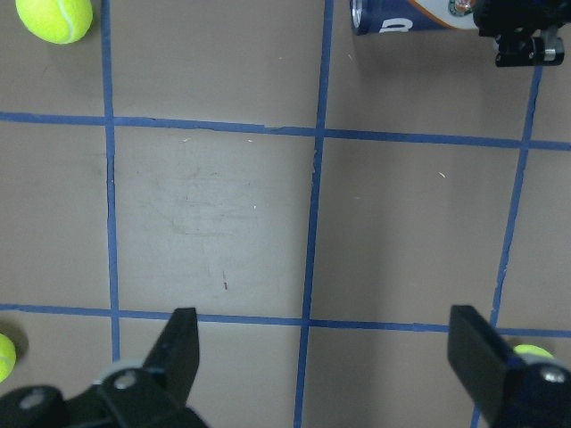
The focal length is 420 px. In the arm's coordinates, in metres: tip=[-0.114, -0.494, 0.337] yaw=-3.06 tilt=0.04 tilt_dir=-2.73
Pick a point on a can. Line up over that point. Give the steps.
Can: pixel (371, 15)
Where the gripper would land: (299, 189)
Error right in the image ~ 0.067 m
Error up in the image ~ 0.173 m
Image right, in the arm's axes = (cos(yaw), sin(yaw)) = (cos(-3.06), sin(-3.06)) = (-0.997, -0.082)
Image up, in the arm's axes = (-sin(yaw), cos(yaw)) = (0.082, -0.997)
Move = error right * image right + error up * image up = 0.067 * (-0.997, -0.082) + 0.173 * (0.082, -0.997) = (-0.053, -0.178) m
New position = tip + move = (-0.114, -0.494) + (-0.053, -0.178) = (-0.167, -0.672) m
Length of the move = sqrt((-0.053)**2 + (-0.178)**2) = 0.186 m
Lined up before the move (within 0.02 m)? 0.186 >= 0.02, so no
